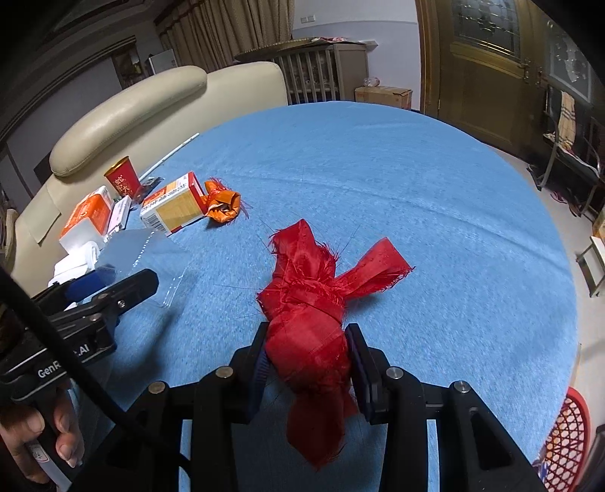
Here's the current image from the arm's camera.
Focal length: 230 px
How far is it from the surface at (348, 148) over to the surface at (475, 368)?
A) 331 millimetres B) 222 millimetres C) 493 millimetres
A) 331 millimetres
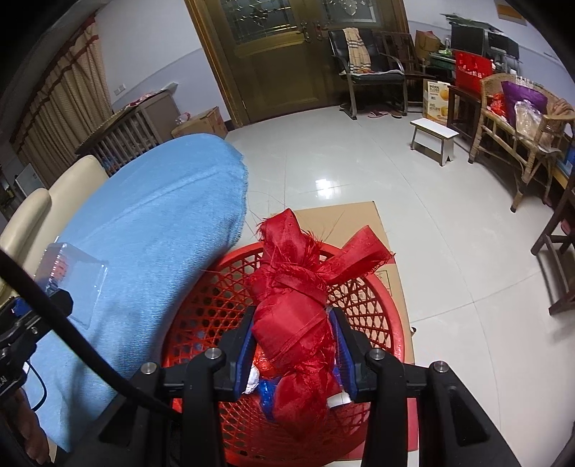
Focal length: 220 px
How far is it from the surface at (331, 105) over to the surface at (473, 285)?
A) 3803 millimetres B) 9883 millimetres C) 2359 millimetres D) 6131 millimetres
C) 2359 millimetres
